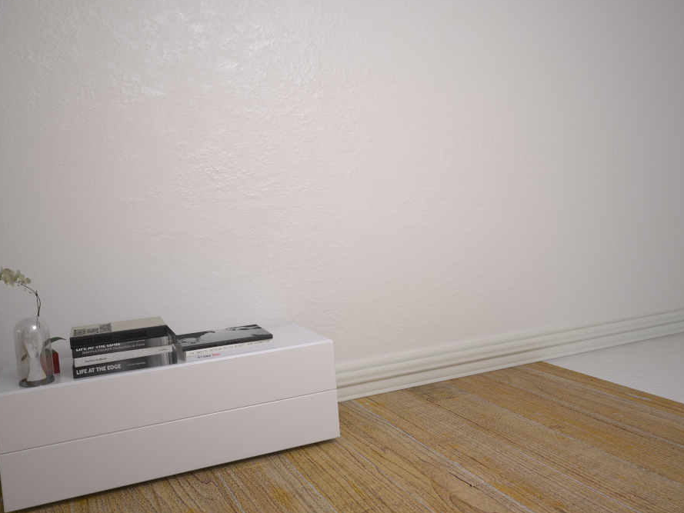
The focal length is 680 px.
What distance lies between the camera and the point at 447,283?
11.6ft

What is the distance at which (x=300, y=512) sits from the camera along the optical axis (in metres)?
2.19

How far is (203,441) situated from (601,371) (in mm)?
2103

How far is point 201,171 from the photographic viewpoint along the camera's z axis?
3.02 metres

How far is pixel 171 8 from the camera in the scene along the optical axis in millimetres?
2936

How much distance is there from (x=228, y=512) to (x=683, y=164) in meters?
3.42

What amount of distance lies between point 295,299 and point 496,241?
1.16m

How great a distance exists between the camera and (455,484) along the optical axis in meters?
2.29

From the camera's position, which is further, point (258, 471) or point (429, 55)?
point (429, 55)

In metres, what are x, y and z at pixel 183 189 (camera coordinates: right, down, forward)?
(-0.69, -0.29, 3.00)

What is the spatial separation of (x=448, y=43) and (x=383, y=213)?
0.94 meters

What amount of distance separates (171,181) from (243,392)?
0.99 metres

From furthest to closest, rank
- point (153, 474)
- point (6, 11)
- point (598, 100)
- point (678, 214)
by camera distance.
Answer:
point (678, 214)
point (598, 100)
point (6, 11)
point (153, 474)

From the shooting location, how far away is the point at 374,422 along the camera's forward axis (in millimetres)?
2980

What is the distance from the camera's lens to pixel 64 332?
285 centimetres

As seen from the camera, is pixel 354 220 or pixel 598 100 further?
pixel 598 100

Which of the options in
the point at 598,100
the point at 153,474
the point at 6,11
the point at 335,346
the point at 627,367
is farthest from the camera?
the point at 598,100

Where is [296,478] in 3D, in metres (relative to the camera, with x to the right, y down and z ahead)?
(-0.16, 0.79, 2.45)

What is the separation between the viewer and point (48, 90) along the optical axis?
2.78m

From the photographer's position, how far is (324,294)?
3.27 m

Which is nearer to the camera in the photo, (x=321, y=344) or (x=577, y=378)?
(x=321, y=344)

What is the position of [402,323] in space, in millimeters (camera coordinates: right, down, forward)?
(308, 338, 3441)

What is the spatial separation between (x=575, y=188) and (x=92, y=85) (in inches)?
101
